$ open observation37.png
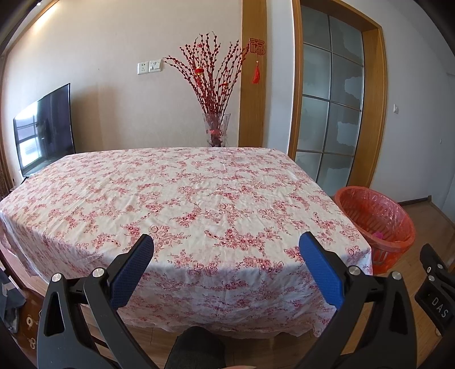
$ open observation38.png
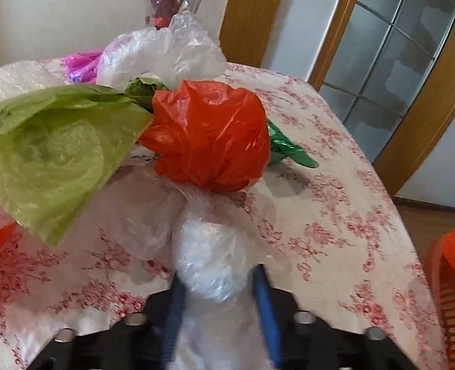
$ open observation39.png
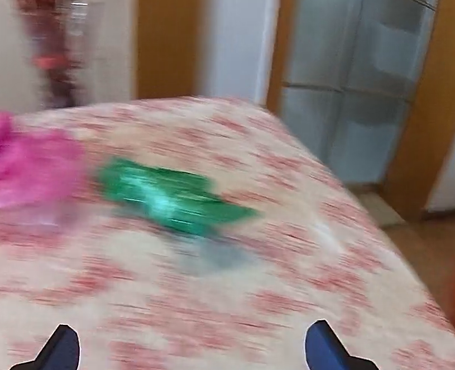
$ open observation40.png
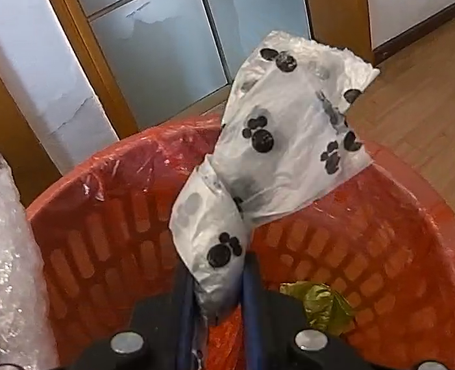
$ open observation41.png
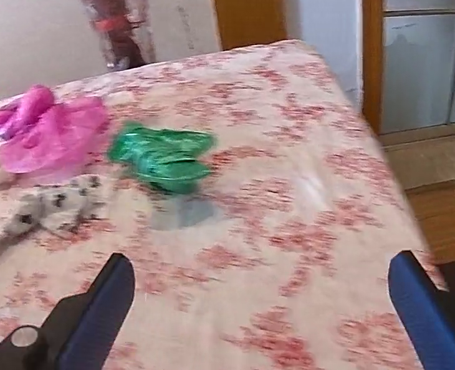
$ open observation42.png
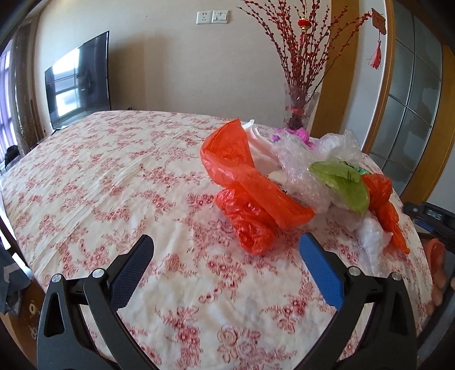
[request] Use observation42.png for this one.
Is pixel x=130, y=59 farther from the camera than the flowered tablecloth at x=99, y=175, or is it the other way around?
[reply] Pixel x=130, y=59
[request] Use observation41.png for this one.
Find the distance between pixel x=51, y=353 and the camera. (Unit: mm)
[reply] Roughly 72mm
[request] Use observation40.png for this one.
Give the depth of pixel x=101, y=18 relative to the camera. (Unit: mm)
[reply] Roughly 1199mm
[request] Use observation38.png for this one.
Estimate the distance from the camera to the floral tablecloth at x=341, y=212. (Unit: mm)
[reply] Roughly 198mm
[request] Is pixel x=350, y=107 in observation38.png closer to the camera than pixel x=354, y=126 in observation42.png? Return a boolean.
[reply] False
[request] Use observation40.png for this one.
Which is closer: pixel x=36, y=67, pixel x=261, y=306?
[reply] Pixel x=261, y=306
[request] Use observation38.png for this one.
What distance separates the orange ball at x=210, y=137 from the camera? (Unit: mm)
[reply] Roughly 92mm
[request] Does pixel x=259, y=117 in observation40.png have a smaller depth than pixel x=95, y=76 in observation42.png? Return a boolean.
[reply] True
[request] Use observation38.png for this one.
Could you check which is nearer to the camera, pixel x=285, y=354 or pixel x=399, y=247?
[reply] Pixel x=285, y=354
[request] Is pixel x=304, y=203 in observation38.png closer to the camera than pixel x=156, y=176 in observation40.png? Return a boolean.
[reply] True
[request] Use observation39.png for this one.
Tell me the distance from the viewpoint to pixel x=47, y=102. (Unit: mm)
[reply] Roughly 504mm
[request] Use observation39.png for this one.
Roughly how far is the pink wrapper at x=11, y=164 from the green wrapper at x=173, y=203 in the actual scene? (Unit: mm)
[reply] Roughly 132mm
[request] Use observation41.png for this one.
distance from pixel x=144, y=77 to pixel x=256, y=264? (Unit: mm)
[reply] Roughly 341mm
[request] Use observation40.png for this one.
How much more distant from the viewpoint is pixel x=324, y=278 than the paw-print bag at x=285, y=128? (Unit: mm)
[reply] Roughly 209mm
